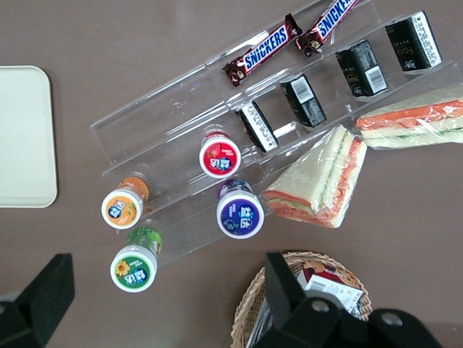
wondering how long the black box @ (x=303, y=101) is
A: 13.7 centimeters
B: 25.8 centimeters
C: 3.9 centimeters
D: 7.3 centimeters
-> D: 7.3 centimeters
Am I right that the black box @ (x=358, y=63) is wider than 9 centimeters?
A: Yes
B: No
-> B: No
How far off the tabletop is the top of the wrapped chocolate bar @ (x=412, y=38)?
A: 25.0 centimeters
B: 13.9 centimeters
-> B: 13.9 centimeters
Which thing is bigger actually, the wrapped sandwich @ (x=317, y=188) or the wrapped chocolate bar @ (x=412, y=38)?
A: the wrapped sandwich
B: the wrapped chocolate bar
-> A: the wrapped sandwich
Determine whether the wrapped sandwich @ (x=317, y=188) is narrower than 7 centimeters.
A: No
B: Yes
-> A: No
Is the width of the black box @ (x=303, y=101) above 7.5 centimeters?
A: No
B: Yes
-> A: No
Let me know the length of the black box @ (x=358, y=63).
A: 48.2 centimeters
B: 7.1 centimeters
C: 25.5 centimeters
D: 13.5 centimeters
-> B: 7.1 centimeters
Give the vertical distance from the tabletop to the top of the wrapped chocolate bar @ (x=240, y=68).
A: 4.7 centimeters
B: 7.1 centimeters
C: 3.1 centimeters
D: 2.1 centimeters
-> A: 4.7 centimeters
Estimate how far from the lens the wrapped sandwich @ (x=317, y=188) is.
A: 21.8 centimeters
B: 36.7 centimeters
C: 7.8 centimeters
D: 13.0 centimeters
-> B: 36.7 centimeters
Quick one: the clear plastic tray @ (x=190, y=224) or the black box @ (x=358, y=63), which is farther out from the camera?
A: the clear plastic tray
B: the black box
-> A: the clear plastic tray
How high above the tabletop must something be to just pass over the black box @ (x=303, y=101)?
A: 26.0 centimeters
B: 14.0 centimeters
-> B: 14.0 centimeters
